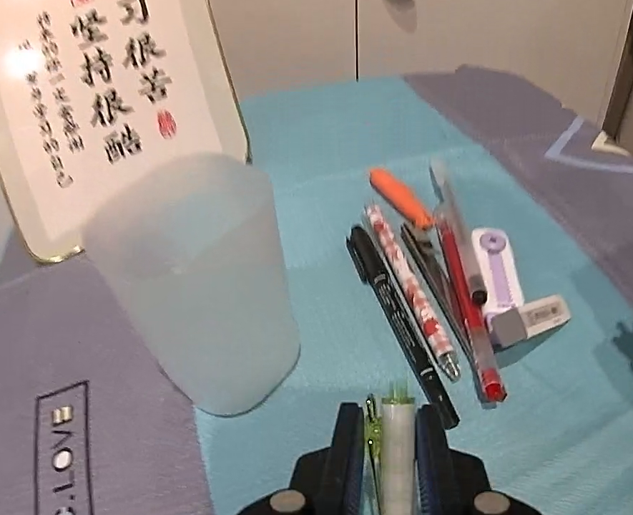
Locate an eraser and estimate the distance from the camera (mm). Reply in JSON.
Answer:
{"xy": [536, 319], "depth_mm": 188}

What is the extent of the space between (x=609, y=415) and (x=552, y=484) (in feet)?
0.163

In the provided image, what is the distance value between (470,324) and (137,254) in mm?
158

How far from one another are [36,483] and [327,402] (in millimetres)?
163

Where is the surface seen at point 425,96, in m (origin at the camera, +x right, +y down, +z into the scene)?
(0.108, -0.170, 0.428)

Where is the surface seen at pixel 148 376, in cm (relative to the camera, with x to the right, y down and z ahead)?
(-9.1, 6.0, 21.6)

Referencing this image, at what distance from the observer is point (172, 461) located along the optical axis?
0.590 feet

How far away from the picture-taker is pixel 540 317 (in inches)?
7.51

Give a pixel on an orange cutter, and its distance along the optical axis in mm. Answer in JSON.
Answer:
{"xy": [400, 193], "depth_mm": 289}

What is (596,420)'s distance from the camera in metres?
0.166

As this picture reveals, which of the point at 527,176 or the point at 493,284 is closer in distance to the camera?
the point at 493,284

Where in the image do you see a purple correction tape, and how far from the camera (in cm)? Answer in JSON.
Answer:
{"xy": [497, 268], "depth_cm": 22.7}

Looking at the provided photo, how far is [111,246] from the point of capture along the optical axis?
0.163 metres

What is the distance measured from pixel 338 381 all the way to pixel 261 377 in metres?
0.039

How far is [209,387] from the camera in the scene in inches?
6.76

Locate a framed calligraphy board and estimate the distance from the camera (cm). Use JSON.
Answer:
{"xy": [100, 76], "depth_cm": 27.8}

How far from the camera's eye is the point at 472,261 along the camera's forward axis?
22.9 cm

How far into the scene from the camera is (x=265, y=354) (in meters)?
0.183

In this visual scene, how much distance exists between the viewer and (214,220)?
181mm

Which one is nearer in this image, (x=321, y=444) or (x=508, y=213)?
(x=321, y=444)

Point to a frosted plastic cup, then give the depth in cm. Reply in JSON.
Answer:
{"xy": [199, 284], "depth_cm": 13.7}

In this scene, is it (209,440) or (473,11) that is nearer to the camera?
(209,440)
